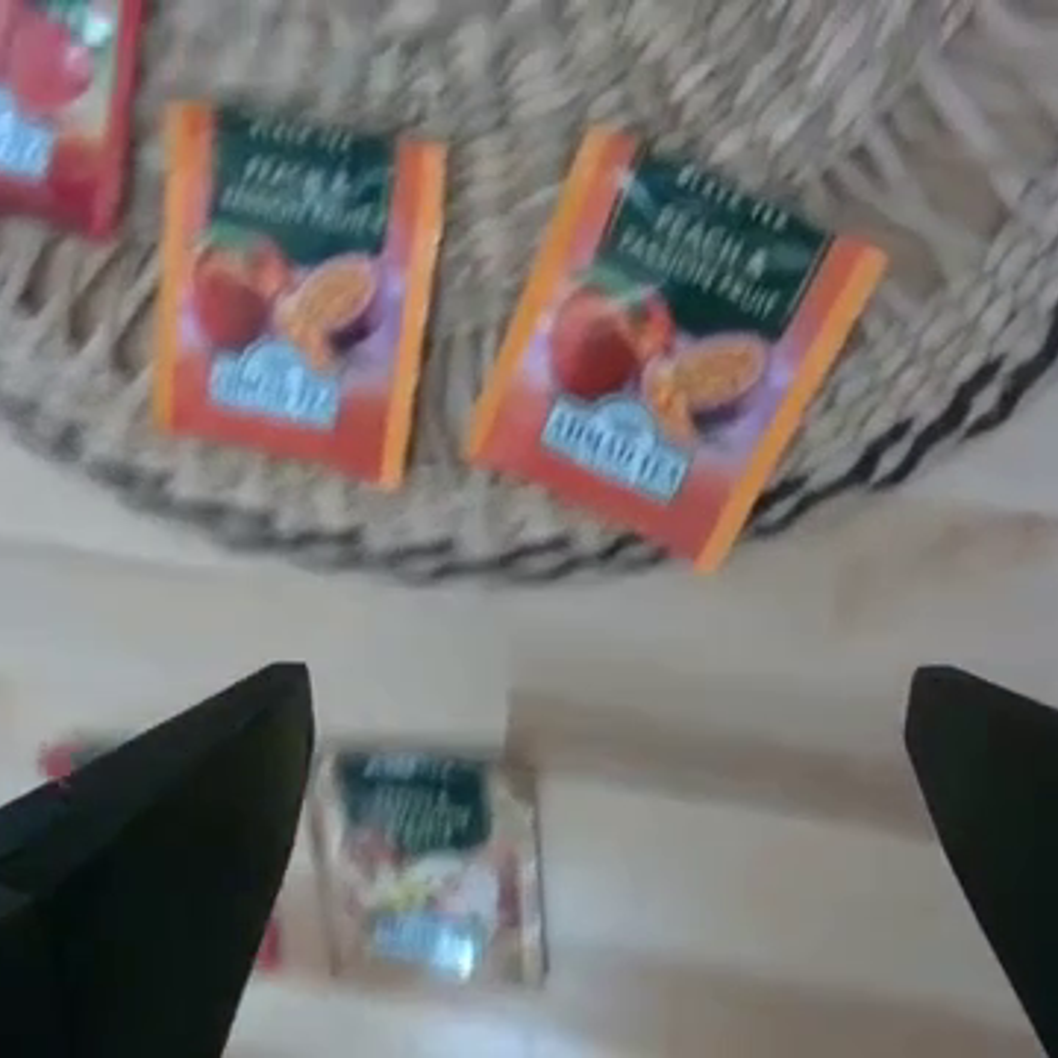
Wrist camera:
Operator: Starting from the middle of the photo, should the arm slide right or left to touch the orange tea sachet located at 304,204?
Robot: left
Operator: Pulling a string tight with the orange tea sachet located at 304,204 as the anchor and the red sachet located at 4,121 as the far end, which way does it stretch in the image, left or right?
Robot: left
